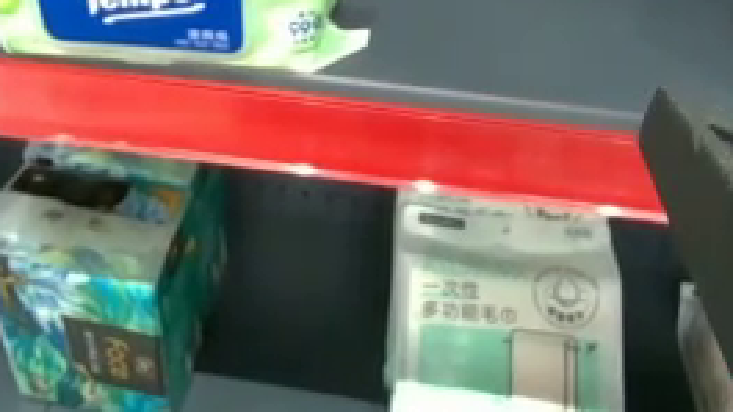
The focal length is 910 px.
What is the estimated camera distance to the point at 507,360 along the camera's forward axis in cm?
72.1

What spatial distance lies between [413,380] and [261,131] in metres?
0.337

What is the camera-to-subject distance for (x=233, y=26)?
39.9 cm

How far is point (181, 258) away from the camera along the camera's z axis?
644 millimetres

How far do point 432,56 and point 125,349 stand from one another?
1.075ft

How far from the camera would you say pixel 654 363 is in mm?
832

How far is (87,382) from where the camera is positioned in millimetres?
678

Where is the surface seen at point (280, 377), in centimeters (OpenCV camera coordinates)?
(-7.3, 14.3, 77.2)

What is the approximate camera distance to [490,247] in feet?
2.536

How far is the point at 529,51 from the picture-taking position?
1.502ft

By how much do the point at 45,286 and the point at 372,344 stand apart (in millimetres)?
311

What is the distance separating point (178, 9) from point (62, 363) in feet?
1.211

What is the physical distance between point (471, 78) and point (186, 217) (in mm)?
279

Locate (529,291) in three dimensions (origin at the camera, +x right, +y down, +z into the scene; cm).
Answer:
(12.5, 6.7, 75.1)

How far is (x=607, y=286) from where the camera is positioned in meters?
0.759

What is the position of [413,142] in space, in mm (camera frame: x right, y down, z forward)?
(20, -29, 425)

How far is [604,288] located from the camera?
0.757m
